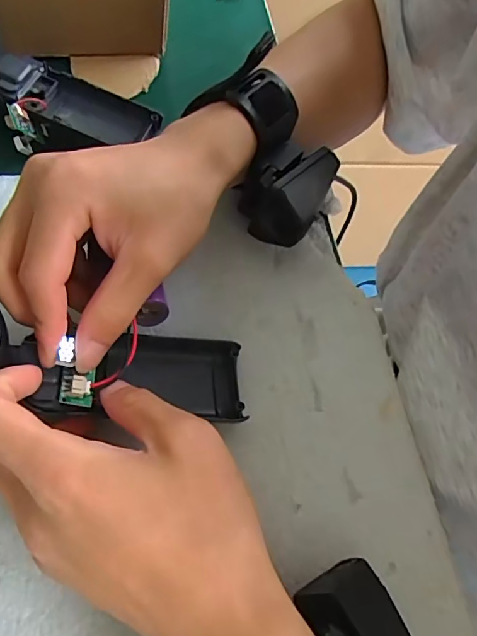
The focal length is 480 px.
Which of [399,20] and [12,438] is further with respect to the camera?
[399,20]

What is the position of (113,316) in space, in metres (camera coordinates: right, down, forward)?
(-0.055, 0.000, 0.198)

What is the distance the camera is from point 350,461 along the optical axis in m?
0.240

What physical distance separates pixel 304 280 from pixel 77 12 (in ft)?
0.802

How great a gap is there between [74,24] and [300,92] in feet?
0.568

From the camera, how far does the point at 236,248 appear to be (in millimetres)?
292

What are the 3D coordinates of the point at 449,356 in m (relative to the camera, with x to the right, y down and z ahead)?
(0.110, 0.023, 0.284)

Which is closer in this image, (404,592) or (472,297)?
(404,592)

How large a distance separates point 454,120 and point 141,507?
0.306 metres

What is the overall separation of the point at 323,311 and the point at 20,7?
28.5 centimetres

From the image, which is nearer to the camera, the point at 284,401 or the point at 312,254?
the point at 284,401

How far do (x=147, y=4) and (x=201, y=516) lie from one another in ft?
1.114

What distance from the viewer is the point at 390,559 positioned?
0.222 m

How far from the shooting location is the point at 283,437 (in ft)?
0.789

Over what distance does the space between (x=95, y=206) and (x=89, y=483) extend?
104 millimetres

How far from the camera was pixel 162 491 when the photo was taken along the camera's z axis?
0.154m

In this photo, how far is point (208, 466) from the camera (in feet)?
0.537

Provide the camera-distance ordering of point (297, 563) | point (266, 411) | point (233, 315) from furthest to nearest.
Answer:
point (233, 315) > point (266, 411) > point (297, 563)

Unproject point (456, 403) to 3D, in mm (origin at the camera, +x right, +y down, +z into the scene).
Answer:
(109, 46, 270)

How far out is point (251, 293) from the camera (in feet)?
0.919

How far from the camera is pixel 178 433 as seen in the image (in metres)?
0.170

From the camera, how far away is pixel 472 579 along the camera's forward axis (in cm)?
25.1

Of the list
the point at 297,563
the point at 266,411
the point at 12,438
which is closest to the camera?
the point at 12,438
